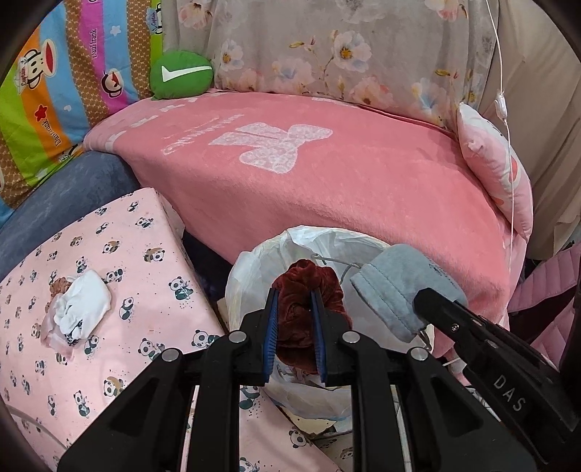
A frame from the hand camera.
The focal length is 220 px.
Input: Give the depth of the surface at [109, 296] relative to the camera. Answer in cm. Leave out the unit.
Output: 20.6
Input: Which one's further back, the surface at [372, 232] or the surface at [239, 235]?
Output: surface at [239, 235]
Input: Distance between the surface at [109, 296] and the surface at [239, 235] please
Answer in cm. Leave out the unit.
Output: 27.2
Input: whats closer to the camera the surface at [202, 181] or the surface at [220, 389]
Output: surface at [220, 389]
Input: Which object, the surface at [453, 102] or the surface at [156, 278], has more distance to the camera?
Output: surface at [453, 102]
